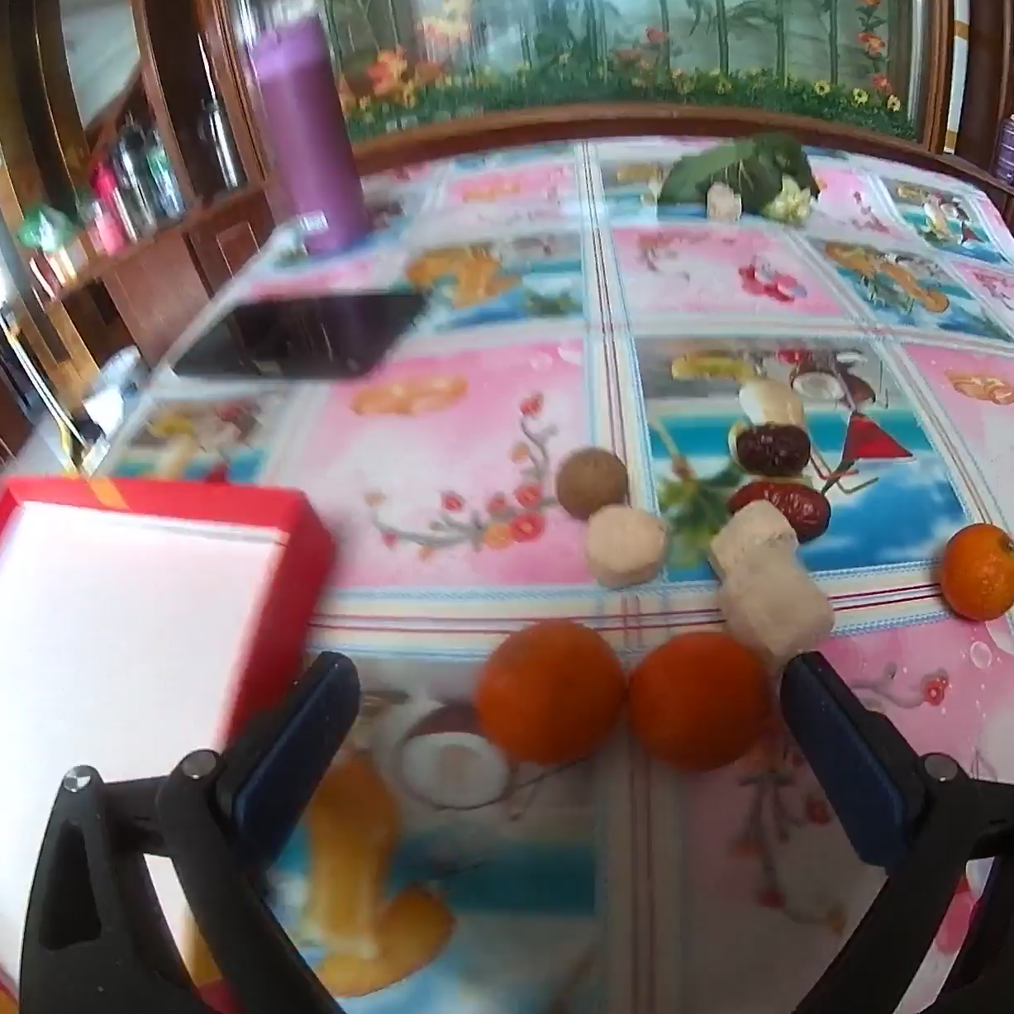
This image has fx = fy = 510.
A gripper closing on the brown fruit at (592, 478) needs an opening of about 2.3 cm.
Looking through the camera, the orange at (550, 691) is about 10.2 cm away.
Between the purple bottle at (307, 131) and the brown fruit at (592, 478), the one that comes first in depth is the brown fruit.
